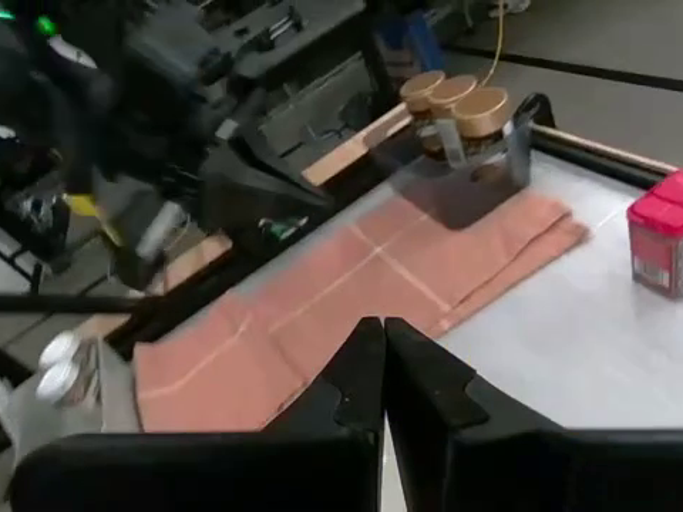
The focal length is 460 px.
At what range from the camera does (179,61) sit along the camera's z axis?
23.9cm

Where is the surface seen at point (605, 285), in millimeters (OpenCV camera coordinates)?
(239, 26, 415)

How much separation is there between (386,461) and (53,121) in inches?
13.56

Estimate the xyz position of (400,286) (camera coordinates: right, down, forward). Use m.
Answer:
(0.066, 0.034, 0.522)

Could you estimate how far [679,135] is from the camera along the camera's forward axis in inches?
68.54

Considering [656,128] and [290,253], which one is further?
[656,128]

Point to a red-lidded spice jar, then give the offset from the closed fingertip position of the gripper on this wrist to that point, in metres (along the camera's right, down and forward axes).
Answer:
(680, 232), offset (0.233, -0.036, 0.219)

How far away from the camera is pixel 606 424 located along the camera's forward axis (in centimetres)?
33.6

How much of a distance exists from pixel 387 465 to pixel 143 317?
451 mm

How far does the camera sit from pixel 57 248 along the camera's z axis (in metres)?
3.35

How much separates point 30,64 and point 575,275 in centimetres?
44.3

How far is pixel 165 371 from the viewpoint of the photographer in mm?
575

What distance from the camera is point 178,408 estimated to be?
0.53 metres

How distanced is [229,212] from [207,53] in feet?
0.30

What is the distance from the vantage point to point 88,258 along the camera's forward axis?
335.3 centimetres

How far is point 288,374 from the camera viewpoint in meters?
0.49

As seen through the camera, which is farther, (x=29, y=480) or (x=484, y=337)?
(x=484, y=337)
